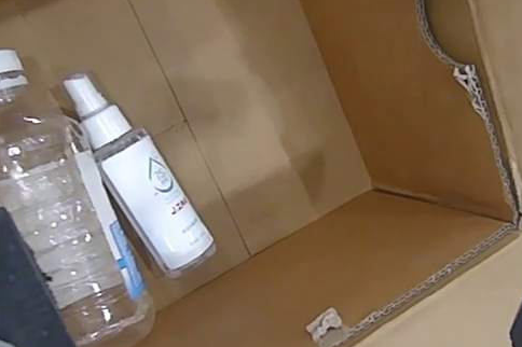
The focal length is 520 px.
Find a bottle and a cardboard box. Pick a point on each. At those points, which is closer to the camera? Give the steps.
Bottle: pixel (142, 182), depth ≈ 31.7 cm
Cardboard box: pixel (401, 4), depth ≈ 27.1 cm
Compare the depths: 27.1 < 31.7
Closer to the camera: cardboard box
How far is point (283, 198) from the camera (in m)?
0.393
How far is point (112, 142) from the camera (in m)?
0.311
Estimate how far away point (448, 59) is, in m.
0.258
